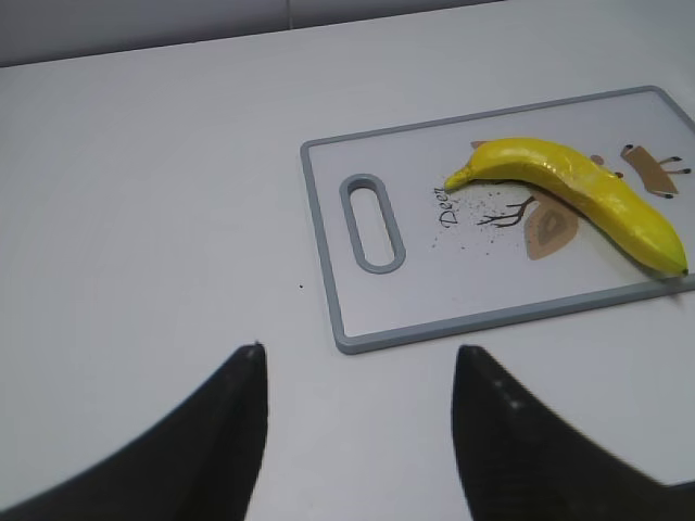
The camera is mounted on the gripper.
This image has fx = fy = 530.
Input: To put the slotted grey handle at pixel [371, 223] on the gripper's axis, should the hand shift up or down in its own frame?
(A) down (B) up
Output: (A)
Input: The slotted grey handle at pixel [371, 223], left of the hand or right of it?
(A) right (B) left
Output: (A)
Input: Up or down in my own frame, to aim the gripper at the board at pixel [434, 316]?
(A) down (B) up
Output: (A)
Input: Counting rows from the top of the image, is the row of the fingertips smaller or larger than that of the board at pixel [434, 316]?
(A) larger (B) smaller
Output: (A)
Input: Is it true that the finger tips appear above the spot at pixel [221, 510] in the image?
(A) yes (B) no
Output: (A)
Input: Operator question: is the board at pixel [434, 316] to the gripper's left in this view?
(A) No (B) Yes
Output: (A)
